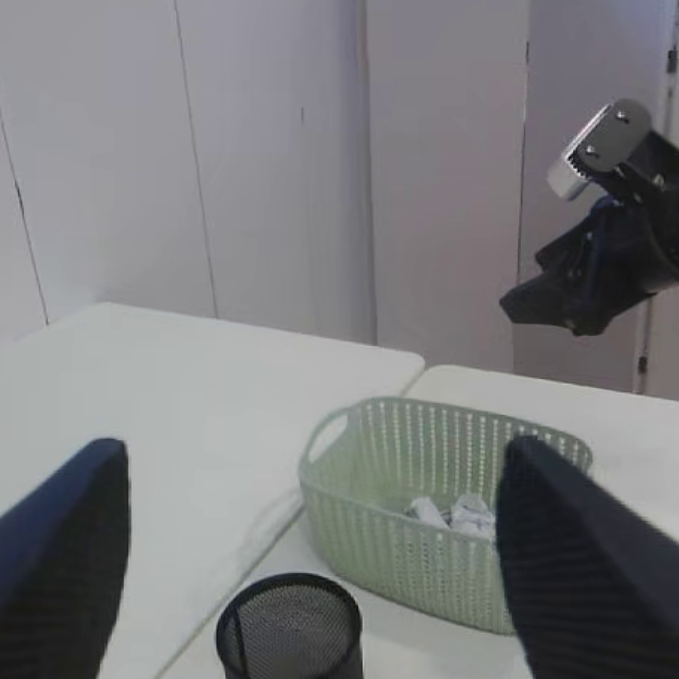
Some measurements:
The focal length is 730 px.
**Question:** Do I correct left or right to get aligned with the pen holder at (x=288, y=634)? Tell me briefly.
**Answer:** Should be left.

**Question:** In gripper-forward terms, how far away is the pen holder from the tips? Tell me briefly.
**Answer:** 25.5 centimetres.

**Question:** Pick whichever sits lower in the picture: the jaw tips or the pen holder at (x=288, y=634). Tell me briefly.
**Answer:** In the picture, the pen holder at (x=288, y=634) appears lower than the jaw tips.

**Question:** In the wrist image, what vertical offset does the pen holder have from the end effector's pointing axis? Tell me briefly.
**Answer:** It's 29.2 centimetres down.

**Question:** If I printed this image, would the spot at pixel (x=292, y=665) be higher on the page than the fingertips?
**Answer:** No.

